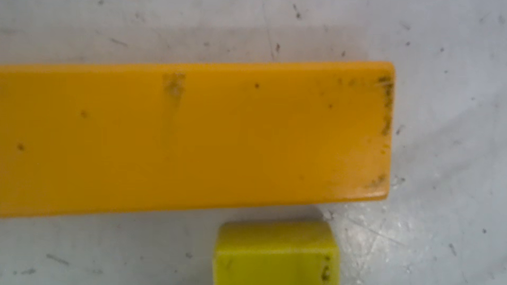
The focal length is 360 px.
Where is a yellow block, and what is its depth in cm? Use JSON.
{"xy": [68, 138], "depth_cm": 7.1}
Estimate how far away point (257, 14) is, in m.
0.082
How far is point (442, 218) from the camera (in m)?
0.096
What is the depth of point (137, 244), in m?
0.090
